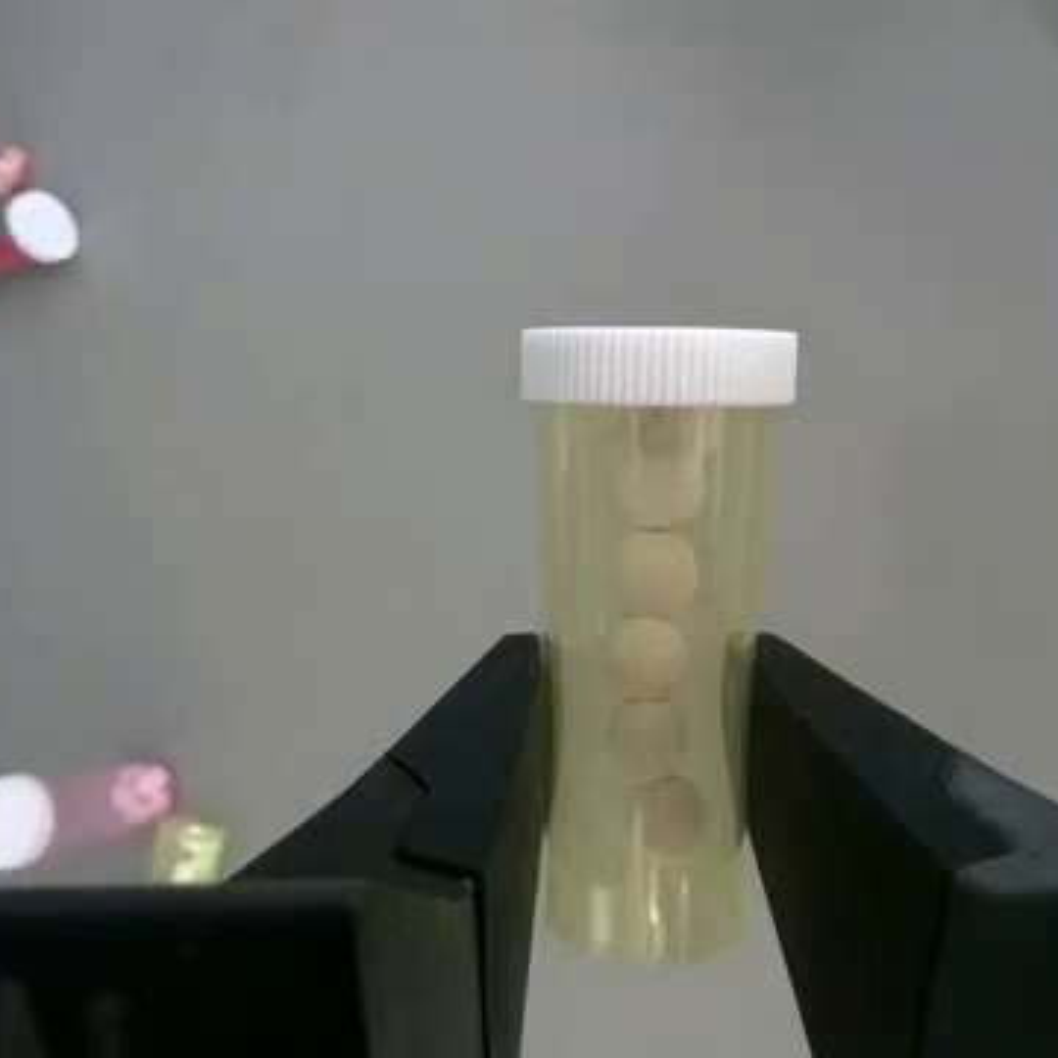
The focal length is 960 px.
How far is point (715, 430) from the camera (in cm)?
8.9
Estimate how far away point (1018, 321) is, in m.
0.259
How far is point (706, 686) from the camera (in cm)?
9.5
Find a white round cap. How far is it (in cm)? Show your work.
Position in the image: (10, 812)
Edges: (13, 777), (13, 868)
Size in pixels = 868 - 777 = 91 px
Actual size ≈ 2.6 cm
Depth = focal length · actual size / size in pixels = 960 · 2.6 / 91 = 27.4 cm
